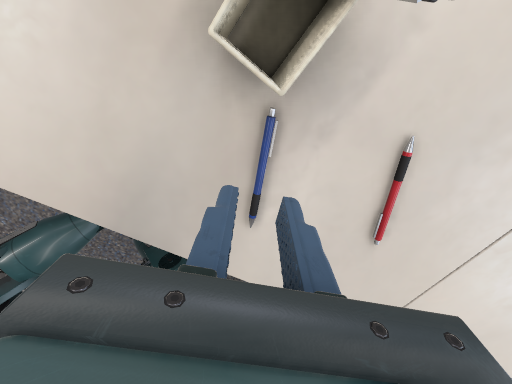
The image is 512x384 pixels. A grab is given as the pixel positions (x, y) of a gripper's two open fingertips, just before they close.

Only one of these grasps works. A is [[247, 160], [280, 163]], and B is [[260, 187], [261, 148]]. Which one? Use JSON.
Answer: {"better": "A", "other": "too_narrow"}

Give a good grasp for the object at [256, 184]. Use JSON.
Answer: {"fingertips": [[245, 171], [274, 175]]}

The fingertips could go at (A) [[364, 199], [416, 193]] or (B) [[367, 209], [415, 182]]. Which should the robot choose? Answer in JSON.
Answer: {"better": "A", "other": "slips"}

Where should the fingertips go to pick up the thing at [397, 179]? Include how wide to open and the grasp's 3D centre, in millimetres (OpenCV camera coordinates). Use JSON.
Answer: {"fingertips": [[377, 195], [403, 195]], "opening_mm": 31, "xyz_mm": [157, 4, 281]}

